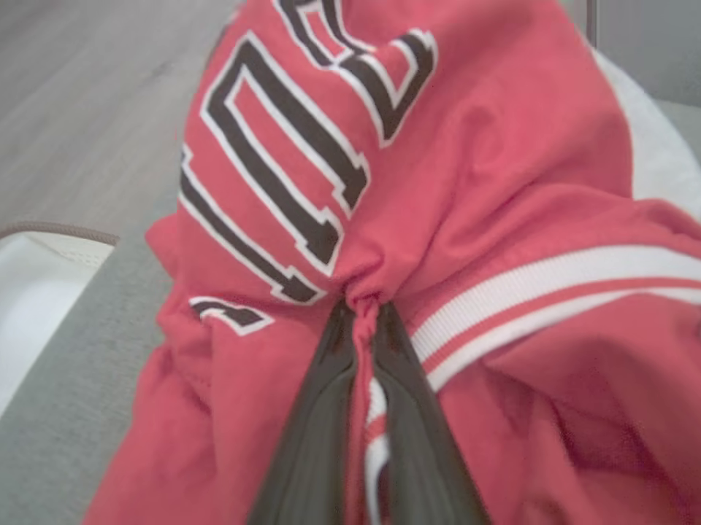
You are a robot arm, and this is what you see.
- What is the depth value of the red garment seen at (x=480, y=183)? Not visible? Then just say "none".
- 0.092 metres.
